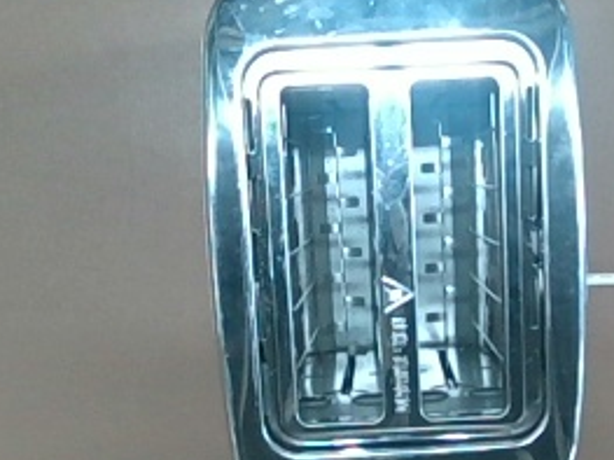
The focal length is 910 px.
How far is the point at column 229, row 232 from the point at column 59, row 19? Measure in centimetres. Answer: 25.0 cm
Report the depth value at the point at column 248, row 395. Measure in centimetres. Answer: 37.6 cm
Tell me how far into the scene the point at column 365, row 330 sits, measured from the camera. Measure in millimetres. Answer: 388 mm
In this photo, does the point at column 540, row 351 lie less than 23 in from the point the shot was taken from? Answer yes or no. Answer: yes
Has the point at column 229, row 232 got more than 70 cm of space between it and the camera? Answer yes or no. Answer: no
